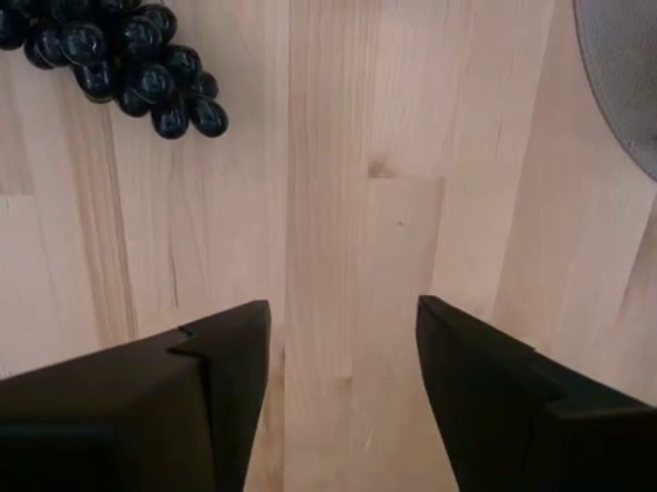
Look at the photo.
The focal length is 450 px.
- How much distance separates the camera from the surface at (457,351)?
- About 84mm.
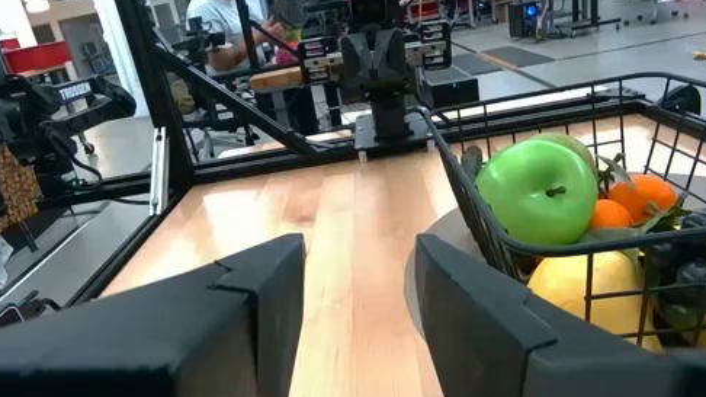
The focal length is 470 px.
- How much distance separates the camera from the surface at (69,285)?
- About 499mm.
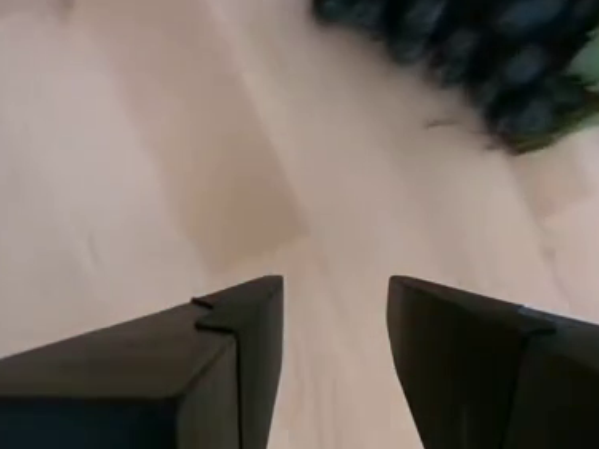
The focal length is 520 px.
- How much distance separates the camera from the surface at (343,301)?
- About 236mm.
